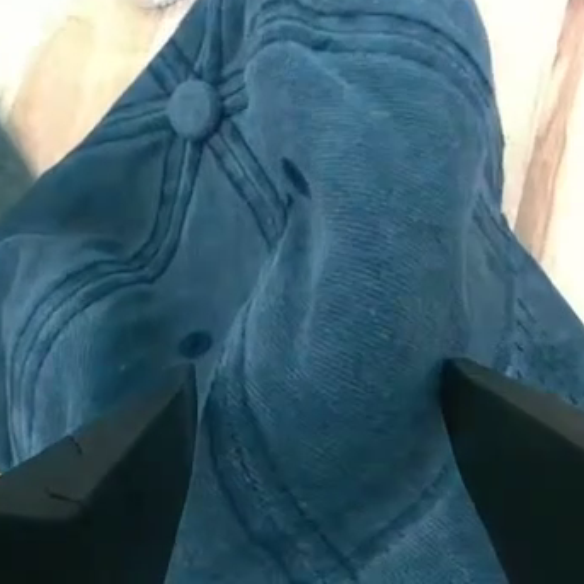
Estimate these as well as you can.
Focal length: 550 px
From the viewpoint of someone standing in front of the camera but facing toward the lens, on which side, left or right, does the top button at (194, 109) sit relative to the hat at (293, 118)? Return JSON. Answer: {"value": "right"}
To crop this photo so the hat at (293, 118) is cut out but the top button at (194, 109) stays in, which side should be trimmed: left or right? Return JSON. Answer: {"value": "right"}
